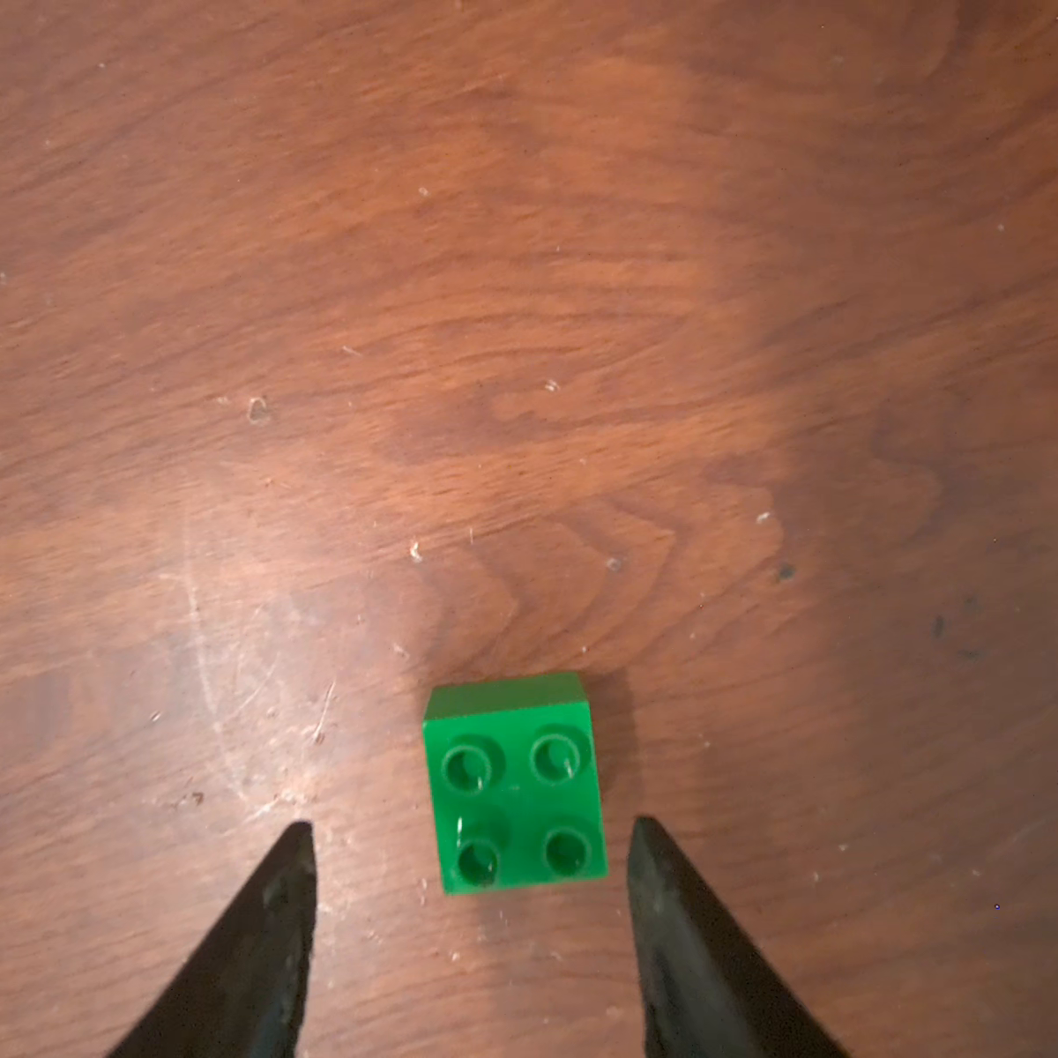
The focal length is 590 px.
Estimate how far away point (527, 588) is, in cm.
12.6
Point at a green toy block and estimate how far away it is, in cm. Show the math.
Pixel: (509, 736)
Endpoints: (431, 792), (597, 773)
Apparent span = sqrt((597 - 431)^2 + (792 - 773)^2) = 167 px
Real span ≈ 3.2 cm
Distance from the camera = focal length * real span / apparent span = 590 * 3.2 / 167 = 11.3 cm
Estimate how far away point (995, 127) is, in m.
0.118
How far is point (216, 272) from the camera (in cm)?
12.5
